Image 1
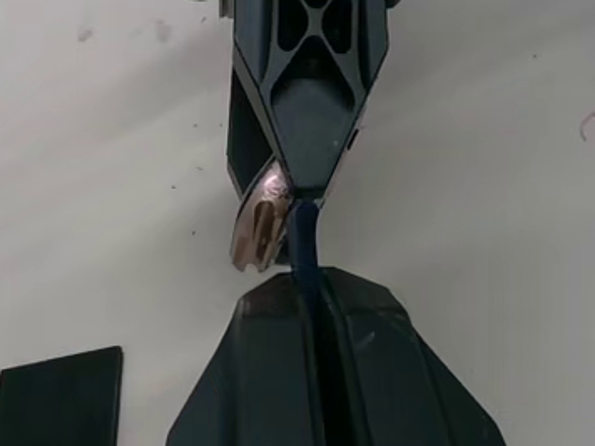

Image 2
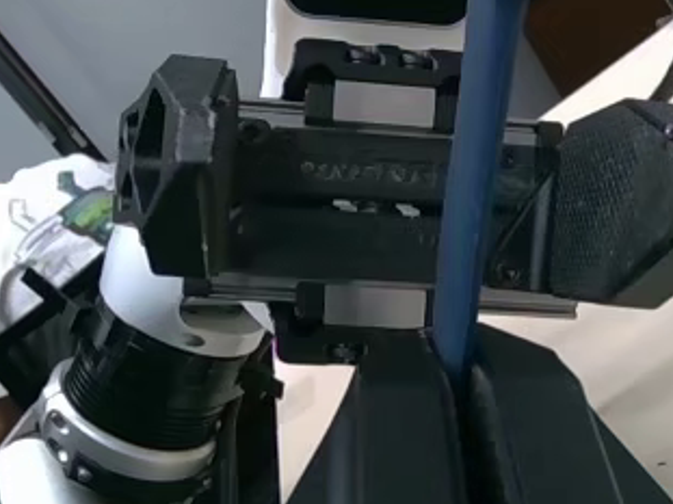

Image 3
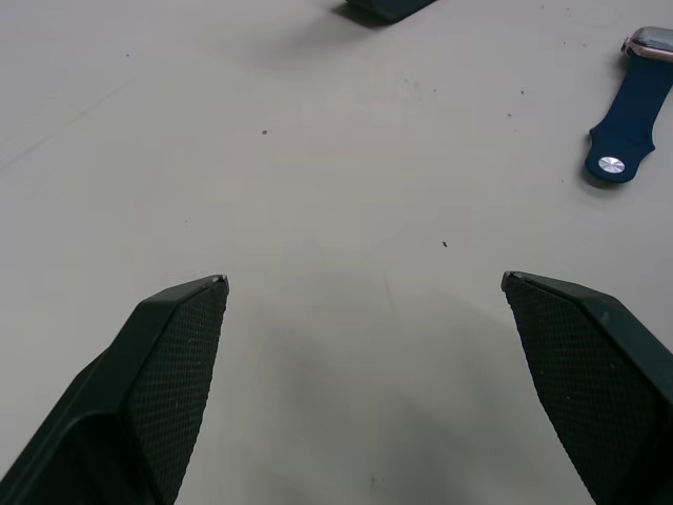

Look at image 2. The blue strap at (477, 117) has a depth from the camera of 0.077 meters.
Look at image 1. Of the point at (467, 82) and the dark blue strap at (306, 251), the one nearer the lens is the dark blue strap at (306, 251).
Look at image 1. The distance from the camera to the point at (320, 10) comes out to 0.116 meters.
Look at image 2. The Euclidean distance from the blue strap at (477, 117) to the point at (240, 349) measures 0.225 meters.
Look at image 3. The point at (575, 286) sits 0.082 meters from the camera.
